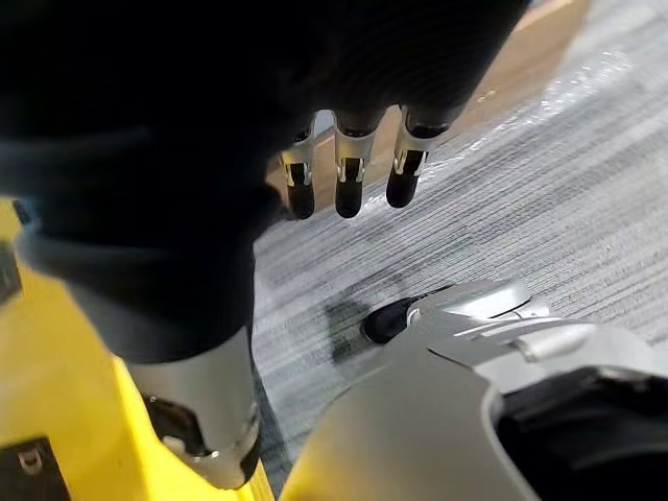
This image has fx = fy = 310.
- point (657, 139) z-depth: 474 mm.
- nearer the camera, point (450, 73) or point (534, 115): Point (450, 73).
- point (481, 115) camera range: 536 mm.
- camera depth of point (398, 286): 531 mm.
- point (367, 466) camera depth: 67 mm.
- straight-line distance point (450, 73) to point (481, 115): 568 mm.
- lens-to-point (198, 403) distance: 74 mm.
